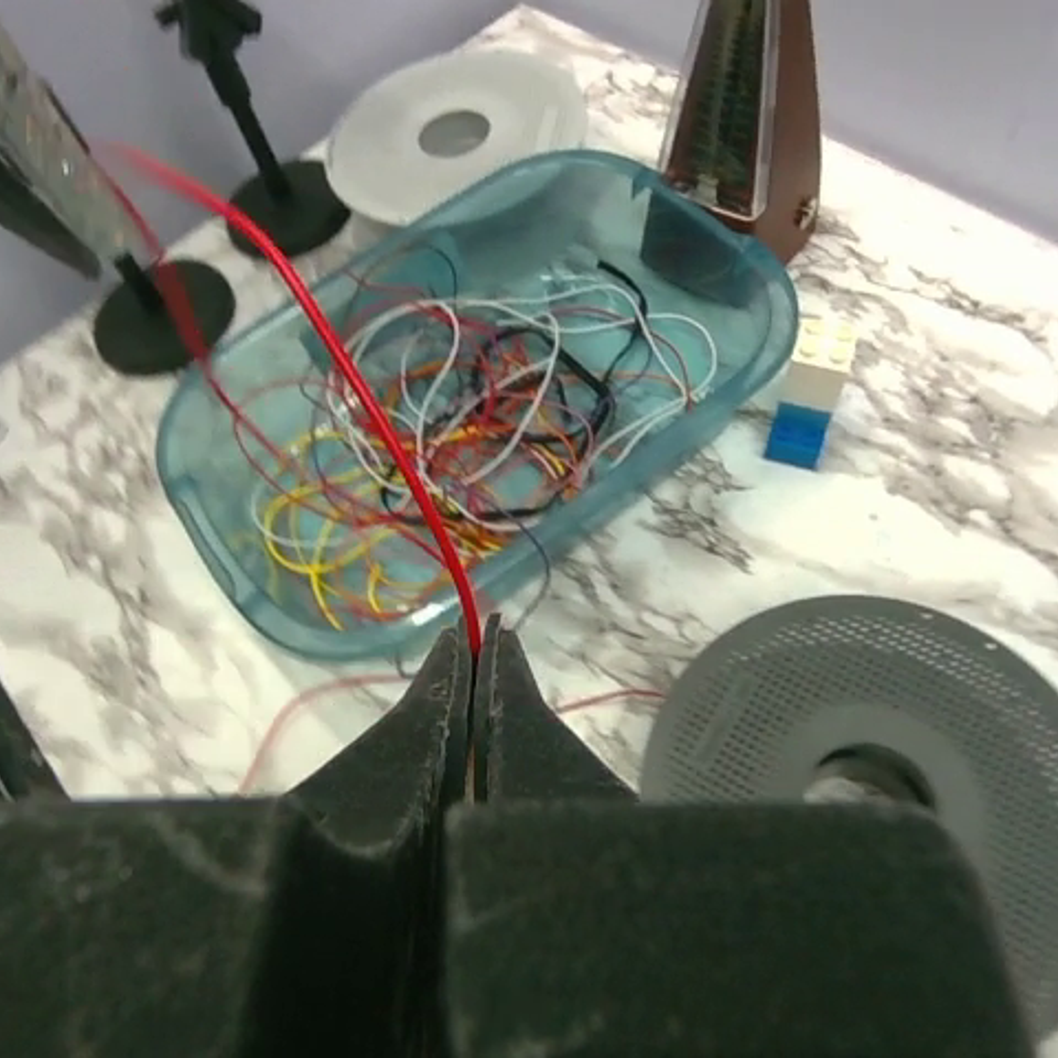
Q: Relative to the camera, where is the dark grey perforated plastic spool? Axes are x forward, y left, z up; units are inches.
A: (15.8, -5.5, -2.6)
